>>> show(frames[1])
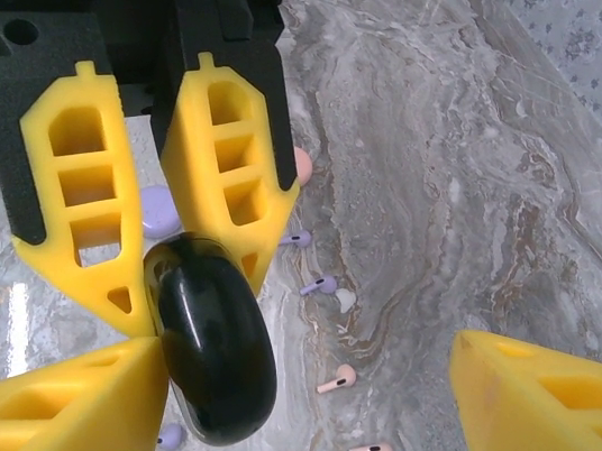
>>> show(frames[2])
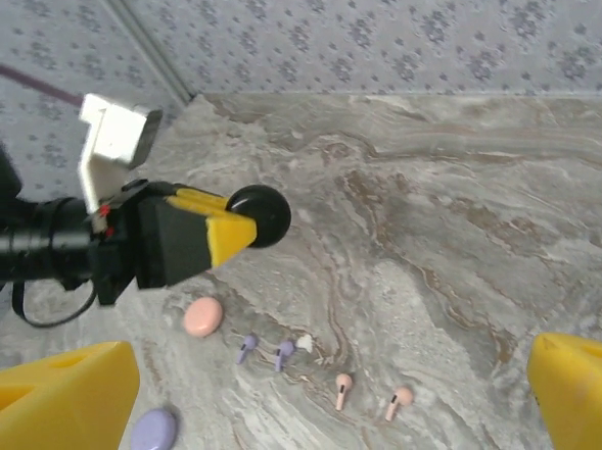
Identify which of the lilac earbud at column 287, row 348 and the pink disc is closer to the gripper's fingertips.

the lilac earbud

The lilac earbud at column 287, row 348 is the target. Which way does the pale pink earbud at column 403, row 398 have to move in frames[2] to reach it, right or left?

left

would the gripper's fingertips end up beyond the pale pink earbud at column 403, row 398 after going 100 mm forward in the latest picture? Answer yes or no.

no

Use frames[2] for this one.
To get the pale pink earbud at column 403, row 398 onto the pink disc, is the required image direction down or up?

up

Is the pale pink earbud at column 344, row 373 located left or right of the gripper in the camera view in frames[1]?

right

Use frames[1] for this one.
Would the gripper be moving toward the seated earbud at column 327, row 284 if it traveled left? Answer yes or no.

no

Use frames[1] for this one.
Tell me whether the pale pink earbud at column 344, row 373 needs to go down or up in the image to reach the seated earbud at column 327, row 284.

up

